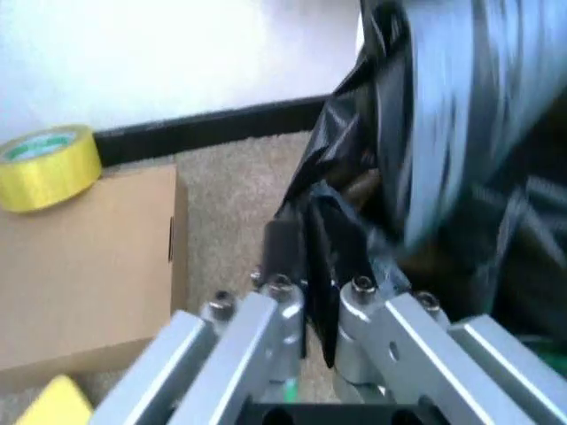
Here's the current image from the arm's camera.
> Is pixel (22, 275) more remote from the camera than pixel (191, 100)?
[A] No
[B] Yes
A
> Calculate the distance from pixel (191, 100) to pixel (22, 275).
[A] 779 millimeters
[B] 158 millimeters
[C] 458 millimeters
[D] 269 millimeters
D
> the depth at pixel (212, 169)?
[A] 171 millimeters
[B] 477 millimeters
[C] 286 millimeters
B
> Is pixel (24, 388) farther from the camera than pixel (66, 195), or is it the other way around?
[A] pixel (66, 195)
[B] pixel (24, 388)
A
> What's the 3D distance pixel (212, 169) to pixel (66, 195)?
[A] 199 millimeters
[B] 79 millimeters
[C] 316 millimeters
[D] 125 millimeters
A
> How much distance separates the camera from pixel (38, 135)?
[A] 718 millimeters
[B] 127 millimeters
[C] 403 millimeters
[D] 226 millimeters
C
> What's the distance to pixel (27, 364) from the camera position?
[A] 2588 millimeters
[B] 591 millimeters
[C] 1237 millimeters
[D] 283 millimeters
D
